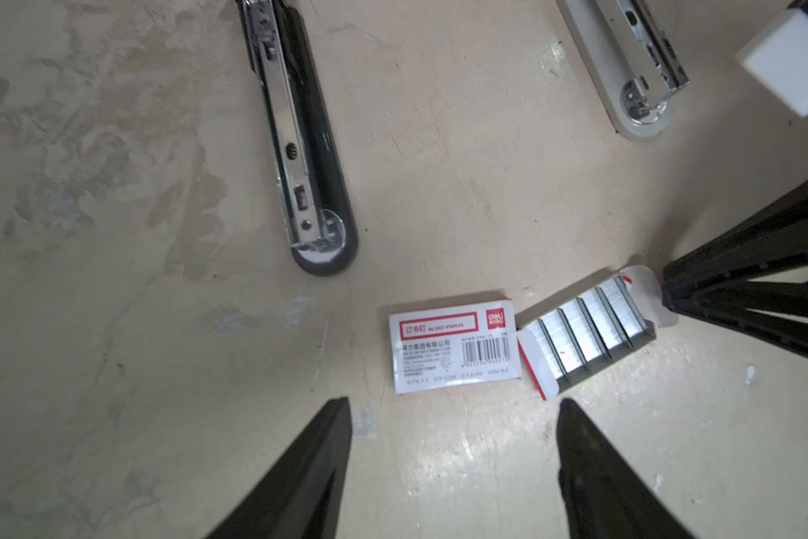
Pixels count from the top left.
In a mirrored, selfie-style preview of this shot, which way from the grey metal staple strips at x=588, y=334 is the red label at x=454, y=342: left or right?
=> right
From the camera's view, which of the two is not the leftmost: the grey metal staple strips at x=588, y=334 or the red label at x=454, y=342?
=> the grey metal staple strips
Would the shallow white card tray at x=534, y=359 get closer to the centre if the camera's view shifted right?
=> yes
